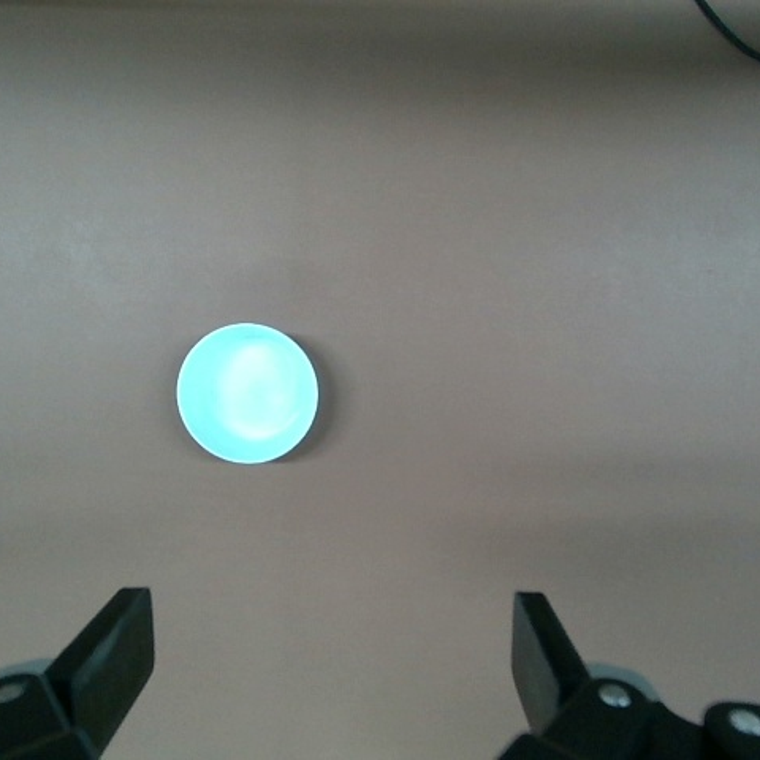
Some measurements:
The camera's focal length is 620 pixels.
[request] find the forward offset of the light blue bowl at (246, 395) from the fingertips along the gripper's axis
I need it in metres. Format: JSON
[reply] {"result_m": 0.394}
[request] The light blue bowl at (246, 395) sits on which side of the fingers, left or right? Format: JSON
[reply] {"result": "left"}
